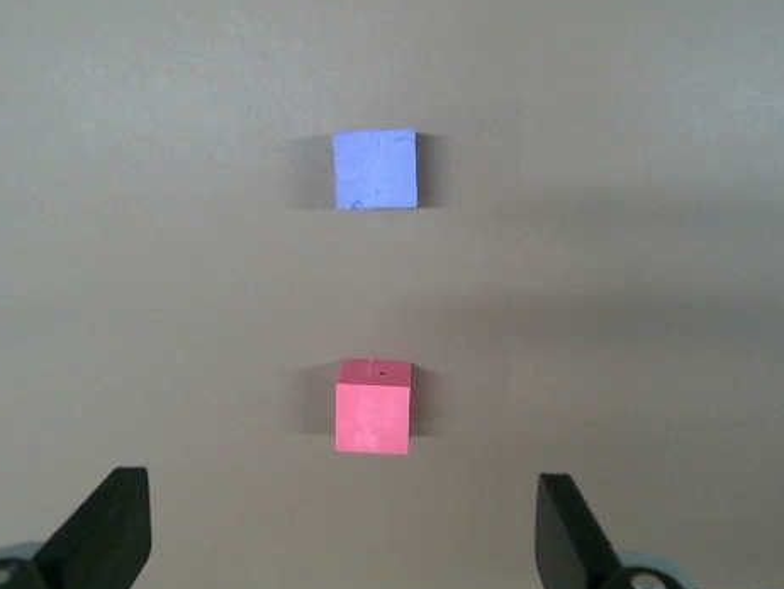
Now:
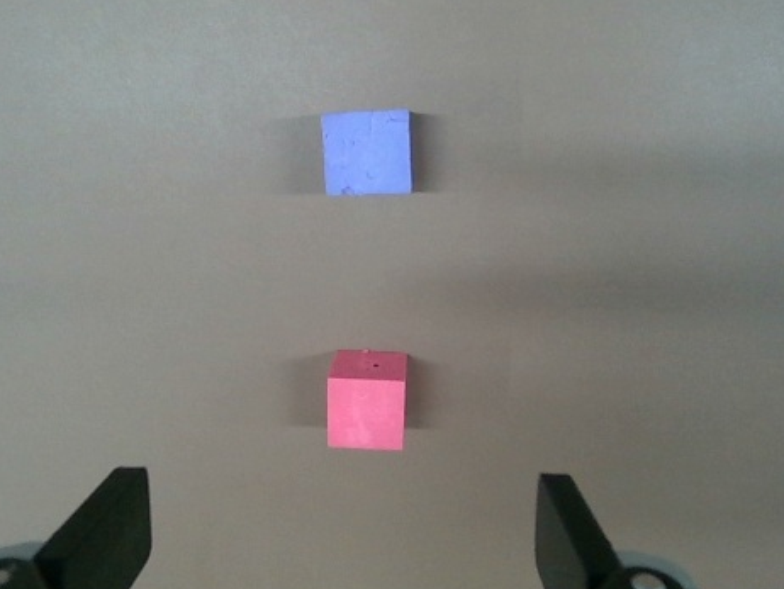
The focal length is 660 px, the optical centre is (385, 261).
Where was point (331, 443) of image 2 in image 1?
[338, 447]
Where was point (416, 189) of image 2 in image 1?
[421, 204]
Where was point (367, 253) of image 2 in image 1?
[374, 266]
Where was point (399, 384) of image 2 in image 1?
[405, 390]
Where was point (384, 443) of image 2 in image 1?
[390, 448]
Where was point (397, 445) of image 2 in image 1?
[403, 449]
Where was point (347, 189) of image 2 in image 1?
[356, 203]
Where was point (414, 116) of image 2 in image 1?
[420, 136]
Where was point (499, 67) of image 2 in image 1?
[499, 90]
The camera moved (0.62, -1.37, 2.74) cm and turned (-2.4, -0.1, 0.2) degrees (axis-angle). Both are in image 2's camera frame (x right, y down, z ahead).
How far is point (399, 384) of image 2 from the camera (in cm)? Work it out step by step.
In image 1: (405, 390)
Lens distortion: small
Without the rotation = (405, 390) rotated by (2.4, 0.1, -0.2) degrees = (406, 361)
Disparity in y = 361 - 384 = -23 px
Pixels from centre = 361 - 261 = 100 px
Depth = (focal length * move down - pixels from centre * move ahead) / disparity = (660 * (-1.37) - 100 * 2.74) / (-23) = (-904.2 - 274) / (-23) = -1178.2 / (-23) = 51.2 cm
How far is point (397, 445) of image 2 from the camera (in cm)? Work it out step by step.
In image 1: (403, 449)
Lens distortion: small
Without the rotation = (403, 449) rotated by (2.4, 0.1, -0.2) degrees = (405, 419)
Disparity in y = 419 - 445 = -26 px
Pixels from centre = 419 - 261 = 158 px
Depth = (focal length * move down - pixels from centre * move ahead) / disparity = (660 * (-1.37) - 158 * 2.74) / (-26) = (-904.2 - 432.92) / (-26) = -1337.12 / (-26) = 51.4 cm
